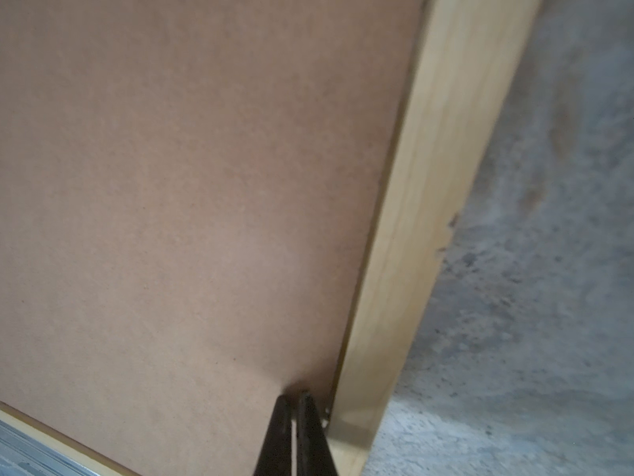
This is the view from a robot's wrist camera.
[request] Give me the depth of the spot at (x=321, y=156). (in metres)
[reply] 0.063 metres from the camera.
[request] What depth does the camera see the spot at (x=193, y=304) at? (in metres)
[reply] Maybe 0.087 metres.
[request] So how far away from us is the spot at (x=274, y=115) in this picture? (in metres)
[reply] Looks like 0.062 metres.
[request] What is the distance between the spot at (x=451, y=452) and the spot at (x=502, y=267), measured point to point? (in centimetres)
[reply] Looks like 7.0 centimetres.
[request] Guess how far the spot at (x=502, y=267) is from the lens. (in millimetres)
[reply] About 73 millimetres.
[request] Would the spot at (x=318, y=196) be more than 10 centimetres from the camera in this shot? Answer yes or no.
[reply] No
